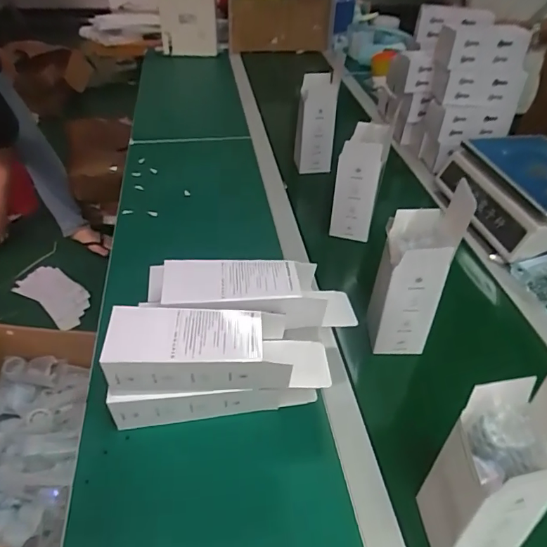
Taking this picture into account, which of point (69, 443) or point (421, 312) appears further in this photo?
point (69, 443)

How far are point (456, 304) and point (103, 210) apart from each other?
4.980ft

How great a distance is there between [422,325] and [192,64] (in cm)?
147.7

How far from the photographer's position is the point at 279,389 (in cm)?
53.1

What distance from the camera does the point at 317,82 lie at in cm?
100.1

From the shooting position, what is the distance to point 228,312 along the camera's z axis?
1.699 feet

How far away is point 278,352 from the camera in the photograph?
22.69 inches

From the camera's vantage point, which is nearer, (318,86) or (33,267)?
(318,86)

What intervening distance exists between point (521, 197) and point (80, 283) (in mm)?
1556

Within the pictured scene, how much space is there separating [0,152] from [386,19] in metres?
1.833

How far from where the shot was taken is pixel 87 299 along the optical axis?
1731 millimetres

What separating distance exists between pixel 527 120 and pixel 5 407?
7.697 ft

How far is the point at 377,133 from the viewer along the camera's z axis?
2.645 ft

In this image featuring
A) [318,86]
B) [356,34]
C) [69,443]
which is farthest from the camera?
[356,34]

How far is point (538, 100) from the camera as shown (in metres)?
2.082

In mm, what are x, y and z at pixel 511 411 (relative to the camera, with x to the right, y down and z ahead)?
(196, 114, 381)

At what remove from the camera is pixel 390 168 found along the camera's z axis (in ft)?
3.907

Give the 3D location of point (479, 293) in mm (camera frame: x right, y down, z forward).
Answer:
(397, 39, 890)

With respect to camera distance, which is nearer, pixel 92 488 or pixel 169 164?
pixel 92 488

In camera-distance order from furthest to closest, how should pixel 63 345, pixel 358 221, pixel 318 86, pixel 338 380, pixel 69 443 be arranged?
pixel 63 345, pixel 69 443, pixel 318 86, pixel 358 221, pixel 338 380

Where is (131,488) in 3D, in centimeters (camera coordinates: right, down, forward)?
(-16.0, 24.3, 52.1)

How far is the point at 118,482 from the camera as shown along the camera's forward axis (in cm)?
52.0

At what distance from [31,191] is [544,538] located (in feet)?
6.420
